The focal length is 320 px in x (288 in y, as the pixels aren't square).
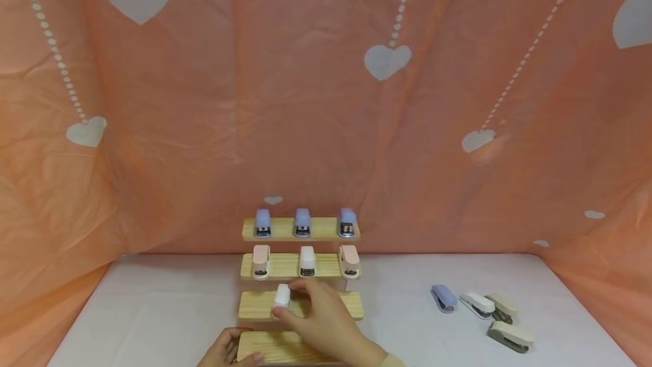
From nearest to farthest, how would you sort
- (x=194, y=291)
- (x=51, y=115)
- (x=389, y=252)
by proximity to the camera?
(x=51, y=115)
(x=194, y=291)
(x=389, y=252)

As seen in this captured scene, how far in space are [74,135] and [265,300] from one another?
389mm

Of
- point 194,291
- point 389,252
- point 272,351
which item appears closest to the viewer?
point 272,351

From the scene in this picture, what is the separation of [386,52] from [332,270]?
0.363 meters

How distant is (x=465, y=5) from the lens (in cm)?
39.4

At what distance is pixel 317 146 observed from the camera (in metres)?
0.479

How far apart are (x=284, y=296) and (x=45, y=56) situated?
457 millimetres

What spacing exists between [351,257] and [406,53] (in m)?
0.323

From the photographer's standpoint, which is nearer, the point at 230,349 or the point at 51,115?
the point at 51,115

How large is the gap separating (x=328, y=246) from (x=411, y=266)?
263mm

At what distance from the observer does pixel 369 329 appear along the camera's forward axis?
1.889 ft

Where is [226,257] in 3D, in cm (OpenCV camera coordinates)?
(-23.1, 19.1, 70.8)

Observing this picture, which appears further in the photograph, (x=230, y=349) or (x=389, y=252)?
(x=389, y=252)

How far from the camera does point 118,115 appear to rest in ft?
1.423

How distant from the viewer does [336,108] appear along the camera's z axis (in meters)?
0.438

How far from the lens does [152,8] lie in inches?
13.56

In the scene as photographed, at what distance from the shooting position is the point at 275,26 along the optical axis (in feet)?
1.181

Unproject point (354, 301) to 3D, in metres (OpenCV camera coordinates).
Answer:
(0.047, 0.218, 0.521)

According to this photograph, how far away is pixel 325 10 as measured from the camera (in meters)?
0.356

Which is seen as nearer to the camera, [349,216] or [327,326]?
[327,326]

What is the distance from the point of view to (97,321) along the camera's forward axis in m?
0.527

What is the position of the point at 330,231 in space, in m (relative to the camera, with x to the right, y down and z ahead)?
(0.006, 0.093, 0.548)

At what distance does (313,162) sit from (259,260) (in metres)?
0.190
